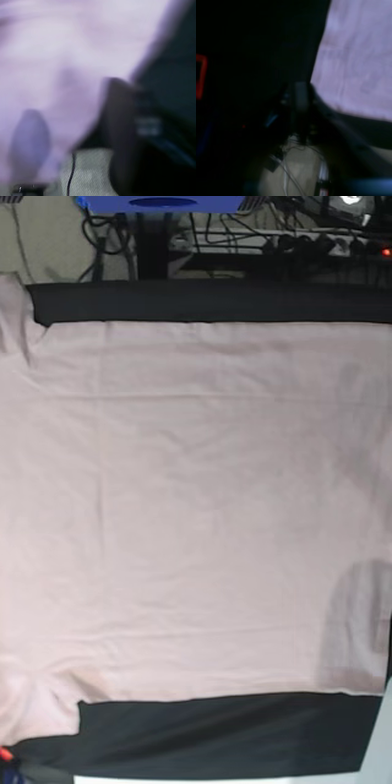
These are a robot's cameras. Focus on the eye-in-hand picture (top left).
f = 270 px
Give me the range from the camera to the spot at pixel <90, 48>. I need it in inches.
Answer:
7.3 in.
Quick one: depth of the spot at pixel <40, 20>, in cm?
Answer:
18.2 cm.
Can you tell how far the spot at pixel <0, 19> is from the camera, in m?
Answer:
0.181 m.
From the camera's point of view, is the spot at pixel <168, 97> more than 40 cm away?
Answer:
No.
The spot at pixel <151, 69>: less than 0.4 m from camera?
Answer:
Yes.
